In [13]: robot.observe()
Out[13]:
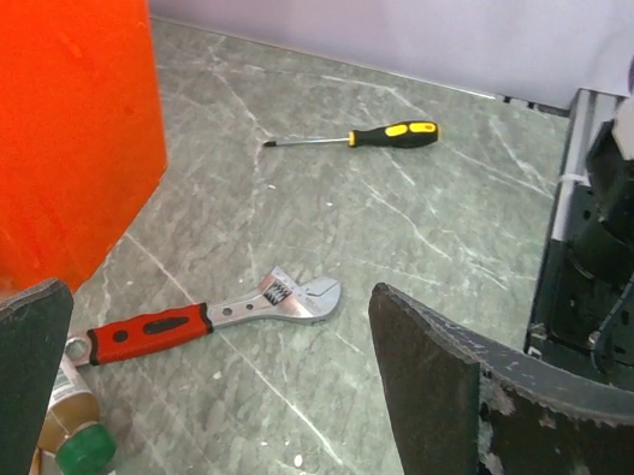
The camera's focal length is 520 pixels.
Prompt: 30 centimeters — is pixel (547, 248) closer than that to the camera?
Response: No.

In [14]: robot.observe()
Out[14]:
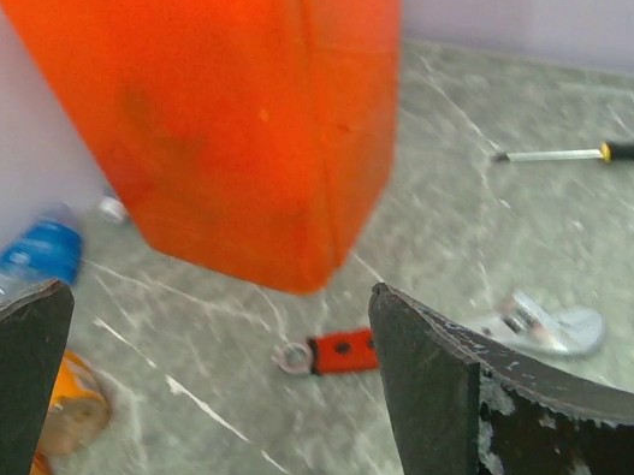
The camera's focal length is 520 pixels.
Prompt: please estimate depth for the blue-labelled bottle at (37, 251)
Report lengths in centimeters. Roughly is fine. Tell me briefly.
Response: Close to 53 centimeters.

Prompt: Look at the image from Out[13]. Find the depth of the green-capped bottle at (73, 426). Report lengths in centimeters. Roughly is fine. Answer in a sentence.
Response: I'd estimate 35 centimeters.

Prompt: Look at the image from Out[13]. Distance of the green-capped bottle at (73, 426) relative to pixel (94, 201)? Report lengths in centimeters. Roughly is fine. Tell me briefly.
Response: 20 centimeters or so.

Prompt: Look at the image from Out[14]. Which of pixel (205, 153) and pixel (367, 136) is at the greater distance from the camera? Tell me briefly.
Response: Pixel (367, 136), I'd say.

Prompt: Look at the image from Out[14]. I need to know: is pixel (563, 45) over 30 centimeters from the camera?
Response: Yes.

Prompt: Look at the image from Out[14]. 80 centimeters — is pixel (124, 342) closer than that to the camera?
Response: Yes.

